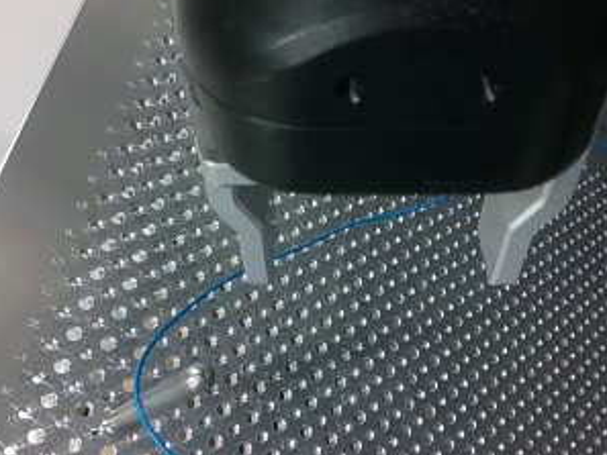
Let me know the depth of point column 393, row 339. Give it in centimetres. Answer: 47.4 cm
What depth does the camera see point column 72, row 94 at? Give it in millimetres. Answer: 427 mm
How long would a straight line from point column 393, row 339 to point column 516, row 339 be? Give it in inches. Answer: 5.1 in
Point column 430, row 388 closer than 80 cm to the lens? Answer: yes
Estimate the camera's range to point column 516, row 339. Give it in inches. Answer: 21.0 in
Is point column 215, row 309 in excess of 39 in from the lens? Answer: no
